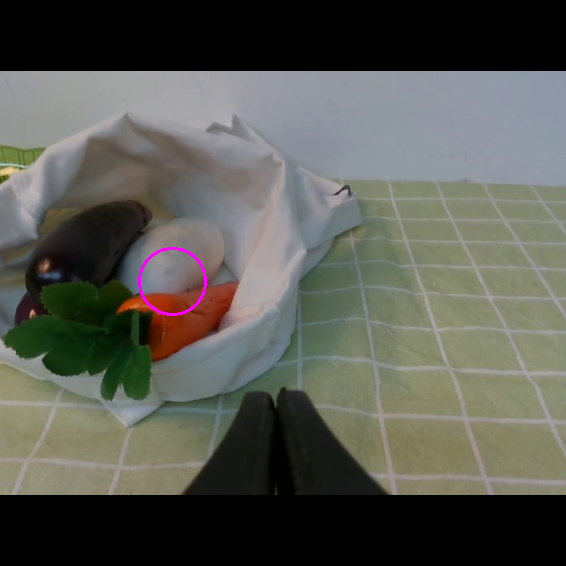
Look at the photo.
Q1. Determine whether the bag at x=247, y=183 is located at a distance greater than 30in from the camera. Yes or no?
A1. No.

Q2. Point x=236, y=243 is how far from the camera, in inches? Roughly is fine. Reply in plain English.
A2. 16in from the camera.

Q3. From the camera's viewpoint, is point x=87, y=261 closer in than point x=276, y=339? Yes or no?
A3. Yes.

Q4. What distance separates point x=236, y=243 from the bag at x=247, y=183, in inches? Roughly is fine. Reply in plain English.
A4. Roughly 2in in a straight line.

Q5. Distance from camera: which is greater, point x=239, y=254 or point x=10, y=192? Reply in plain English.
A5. point x=239, y=254

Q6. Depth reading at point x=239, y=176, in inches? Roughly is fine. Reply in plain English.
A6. Roughly 15in.

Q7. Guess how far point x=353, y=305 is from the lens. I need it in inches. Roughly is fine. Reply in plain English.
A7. 17in.

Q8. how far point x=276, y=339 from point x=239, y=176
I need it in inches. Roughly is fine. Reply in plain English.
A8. About 5in, straight-line.

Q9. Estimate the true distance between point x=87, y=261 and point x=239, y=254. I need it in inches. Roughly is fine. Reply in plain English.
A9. My estimate is 5in.

